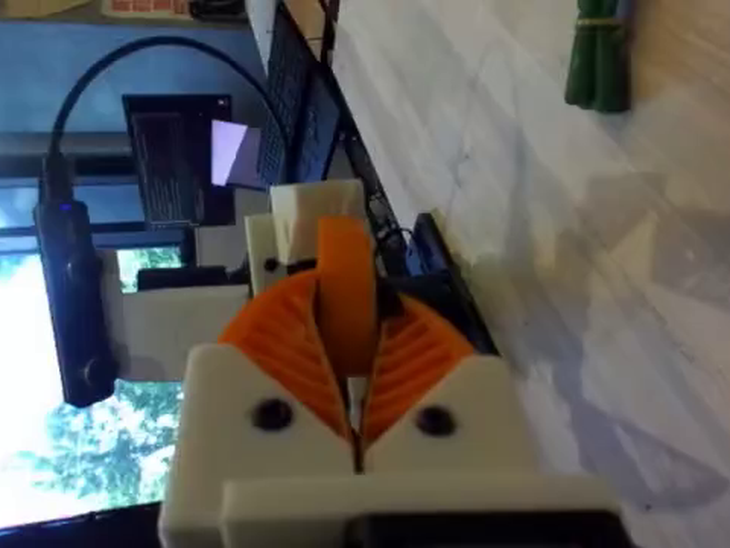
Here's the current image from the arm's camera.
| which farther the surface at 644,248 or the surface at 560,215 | surface at 560,215 |
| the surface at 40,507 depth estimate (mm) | 2689 |
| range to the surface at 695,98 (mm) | 261 |
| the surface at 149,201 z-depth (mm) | 2033 |
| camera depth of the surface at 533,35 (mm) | 375 |
